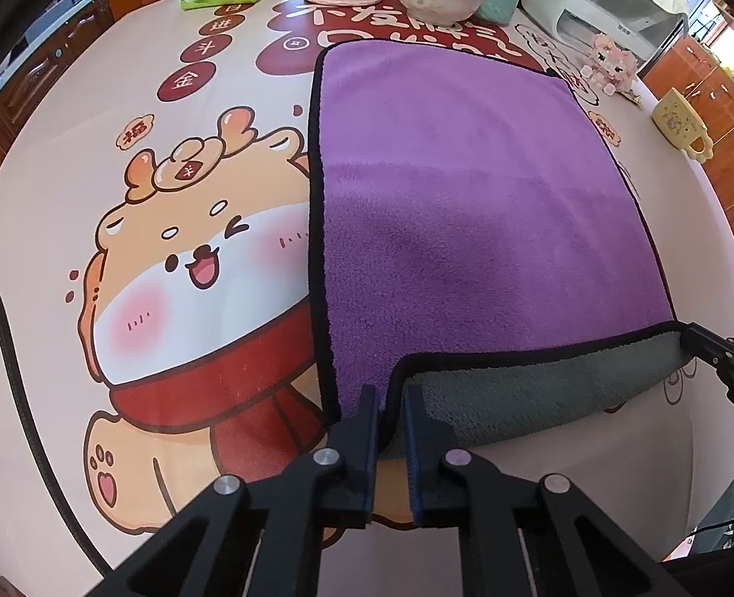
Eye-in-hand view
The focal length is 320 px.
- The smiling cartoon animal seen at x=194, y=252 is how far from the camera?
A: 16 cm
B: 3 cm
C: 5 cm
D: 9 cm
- A
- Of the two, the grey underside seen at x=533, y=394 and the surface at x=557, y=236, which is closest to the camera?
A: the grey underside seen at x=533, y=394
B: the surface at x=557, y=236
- A
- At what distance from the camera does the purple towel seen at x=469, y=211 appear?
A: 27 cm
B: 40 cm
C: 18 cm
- C
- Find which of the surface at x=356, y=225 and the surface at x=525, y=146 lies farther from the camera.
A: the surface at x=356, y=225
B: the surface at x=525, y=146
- B
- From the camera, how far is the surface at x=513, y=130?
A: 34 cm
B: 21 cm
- B
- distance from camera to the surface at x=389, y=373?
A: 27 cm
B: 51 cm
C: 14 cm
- C
